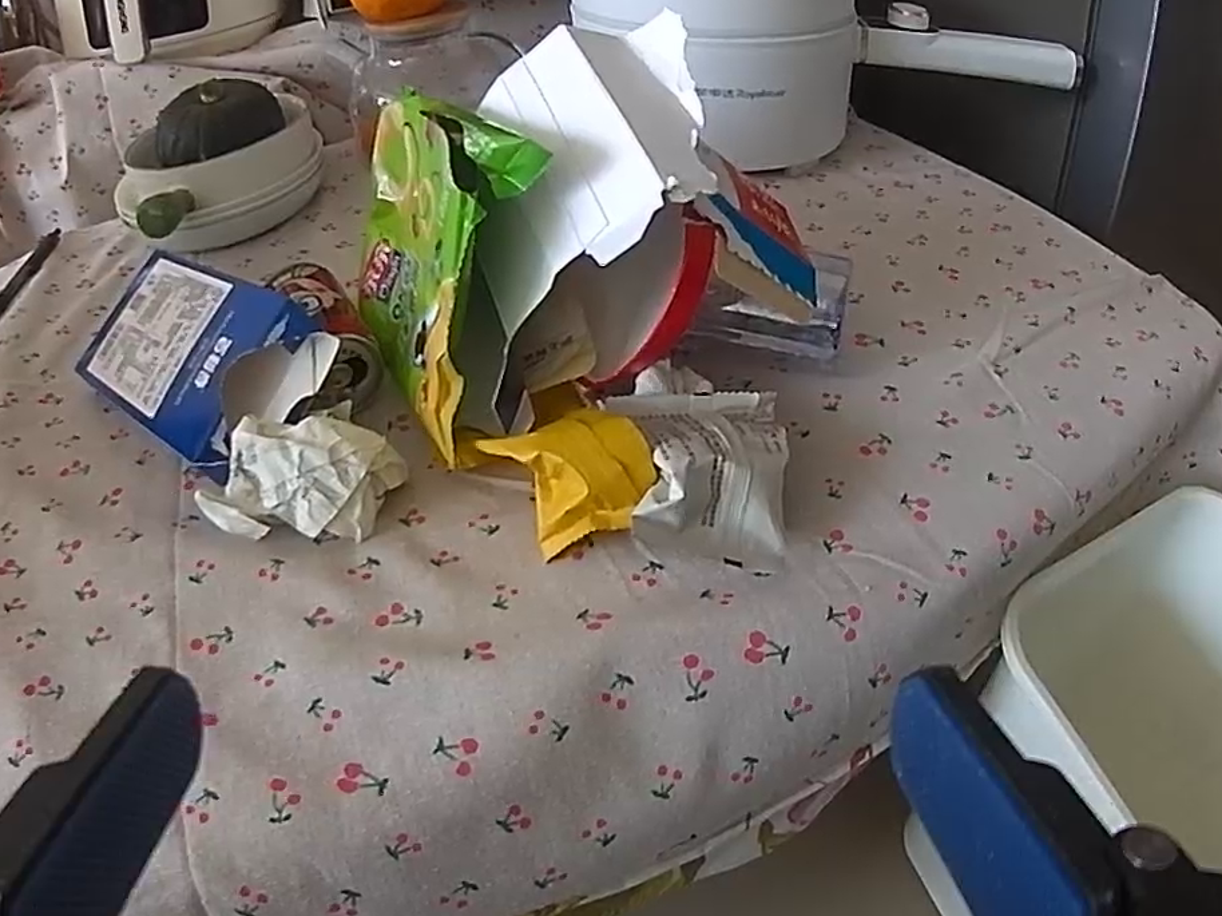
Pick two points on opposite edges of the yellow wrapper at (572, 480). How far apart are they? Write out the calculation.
Physical size ≈ 4.8 cm
Opposite edges: (549, 422), (595, 535)
Size in the image = √((595 − 549)² + (535 − 422)²) = 122 px
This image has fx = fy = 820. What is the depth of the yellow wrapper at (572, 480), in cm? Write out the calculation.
Depth = focal length × physical size ÷ size in the image = 820 × 4.8 ÷ 122 = 32.3 cm
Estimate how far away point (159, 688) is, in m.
0.095
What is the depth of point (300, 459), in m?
0.326
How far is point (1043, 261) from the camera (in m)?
0.469
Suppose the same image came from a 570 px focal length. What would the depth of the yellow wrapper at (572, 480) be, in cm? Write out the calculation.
Depth = focal length × physical size ÷ size in the image = 570 × 4.8 ÷ 122 = 22.4 cm
